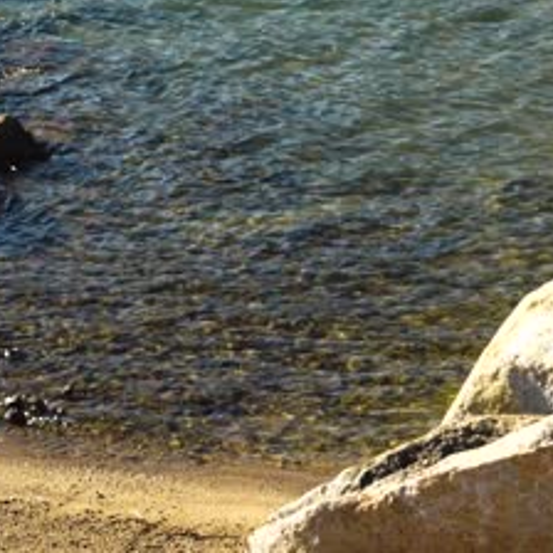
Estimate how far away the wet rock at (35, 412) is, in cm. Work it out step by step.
Opposite edges: (1, 410), (64, 411)
Physical size ~ 32.6 cm
Apparent size = sqrt((64 - 1)**2 + (411 - 410)**2) = 63 px
Focal length ~ 2090 px
Distance = focal length * physical size / apparent size = 2090 * 32.6 / 63 = 1081.5 cm
